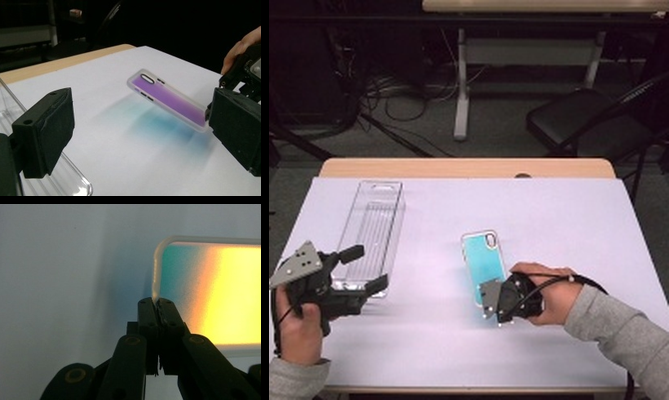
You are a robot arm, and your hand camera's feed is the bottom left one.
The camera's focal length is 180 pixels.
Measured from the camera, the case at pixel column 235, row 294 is 9 cm away.
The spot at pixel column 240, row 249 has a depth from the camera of 9 cm.
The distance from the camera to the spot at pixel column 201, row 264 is 9 cm.
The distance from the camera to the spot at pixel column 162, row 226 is 15 cm.
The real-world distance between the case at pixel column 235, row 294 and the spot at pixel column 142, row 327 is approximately 6 cm.
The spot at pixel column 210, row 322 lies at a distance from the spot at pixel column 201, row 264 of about 3 cm.
